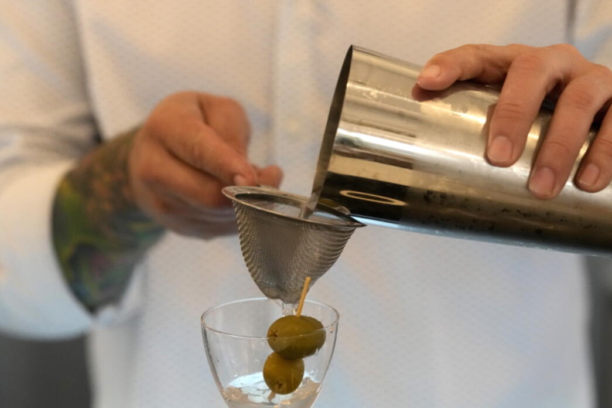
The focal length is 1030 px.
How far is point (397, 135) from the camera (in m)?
0.480
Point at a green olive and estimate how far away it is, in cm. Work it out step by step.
Location: (296, 336)
Edges: (267, 338), (324, 335)
Span in pixels = sqrt((324 - 267)**2 + (338 - 335)**2) = 57 px
True span ~ 2.9 cm
Distance from the camera = focal length * true span / span in pixels = 1030 * 2.9 / 57 = 52.4 cm
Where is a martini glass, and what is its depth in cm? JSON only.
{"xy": [247, 367], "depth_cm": 53.3}
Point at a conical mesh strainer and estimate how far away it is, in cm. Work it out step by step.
Location: (286, 238)
Edges: (223, 192), (330, 267)
Span in pixels = sqrt((330 - 223)**2 + (267 - 192)**2) = 131 px
True span ~ 7.1 cm
Distance from the camera = focal length * true span / span in pixels = 1030 * 7.1 / 131 = 55.8 cm
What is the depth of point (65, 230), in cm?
75.4
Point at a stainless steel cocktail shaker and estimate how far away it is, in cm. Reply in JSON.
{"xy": [457, 176], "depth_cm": 48.5}
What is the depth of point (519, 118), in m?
0.482
